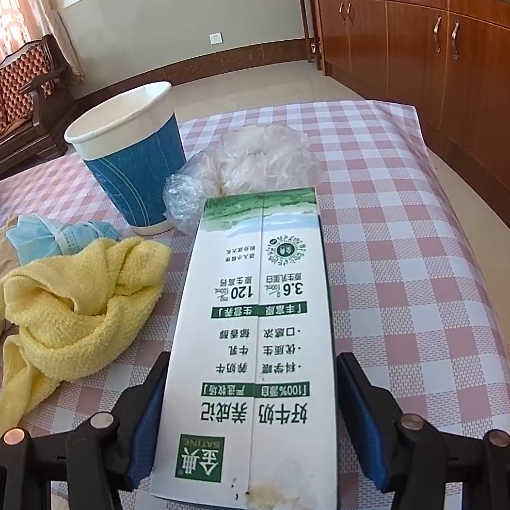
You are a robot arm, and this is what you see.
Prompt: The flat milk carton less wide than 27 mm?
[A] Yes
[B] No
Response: [B]

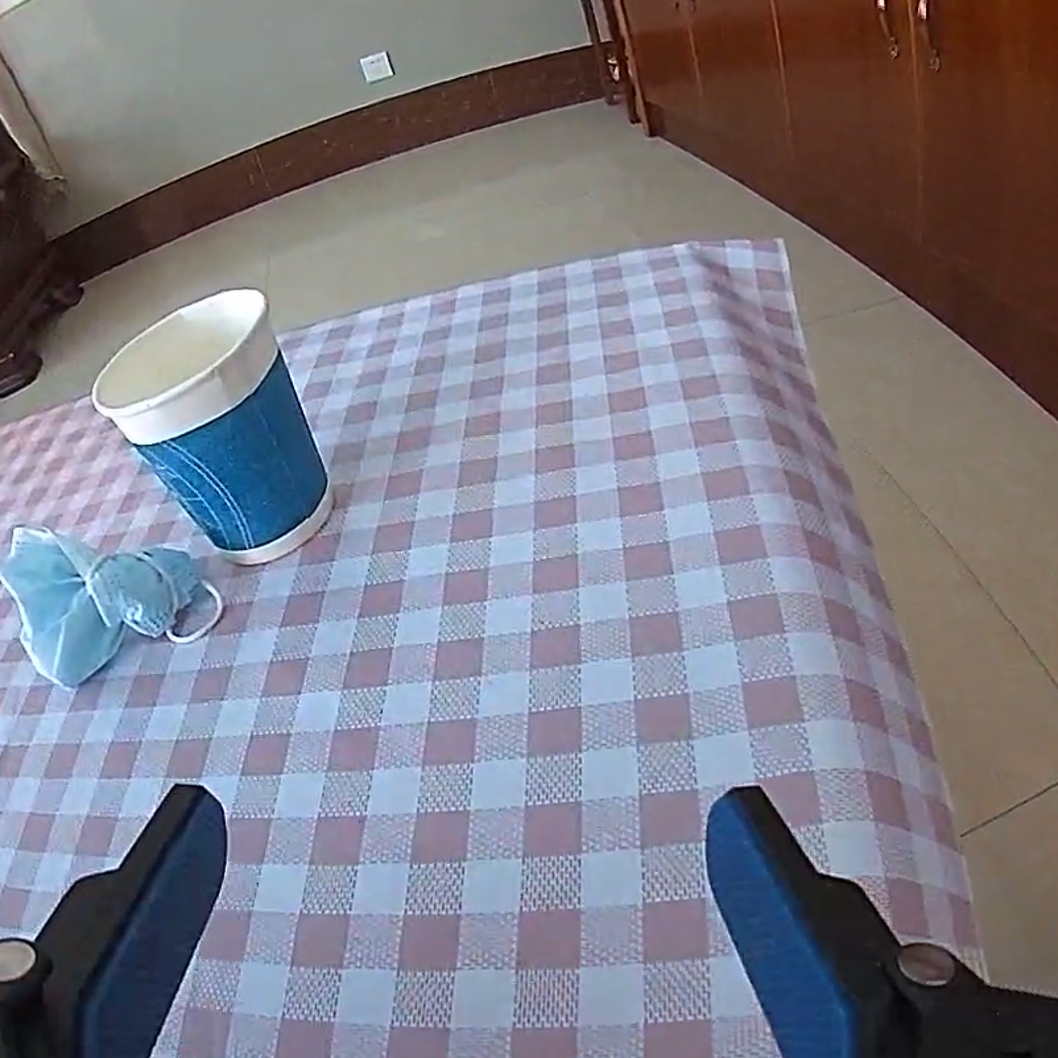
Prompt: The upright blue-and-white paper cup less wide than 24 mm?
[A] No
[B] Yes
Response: [A]

